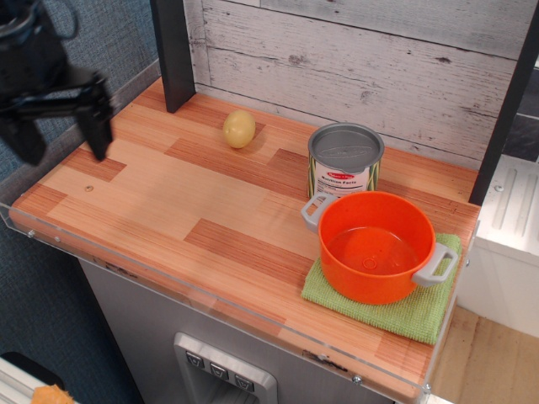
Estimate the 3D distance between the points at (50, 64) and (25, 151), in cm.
7.2
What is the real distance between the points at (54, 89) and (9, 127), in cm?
5.1
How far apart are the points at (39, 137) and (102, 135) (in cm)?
6.8
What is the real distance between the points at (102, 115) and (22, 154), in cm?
7.2
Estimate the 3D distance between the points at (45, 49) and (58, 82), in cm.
2.2
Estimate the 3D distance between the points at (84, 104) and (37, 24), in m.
0.057
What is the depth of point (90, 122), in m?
0.351
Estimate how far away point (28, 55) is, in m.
0.318
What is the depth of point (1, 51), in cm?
31.5
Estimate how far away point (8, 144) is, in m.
0.370
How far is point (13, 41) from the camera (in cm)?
31.0
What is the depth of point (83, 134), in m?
0.359
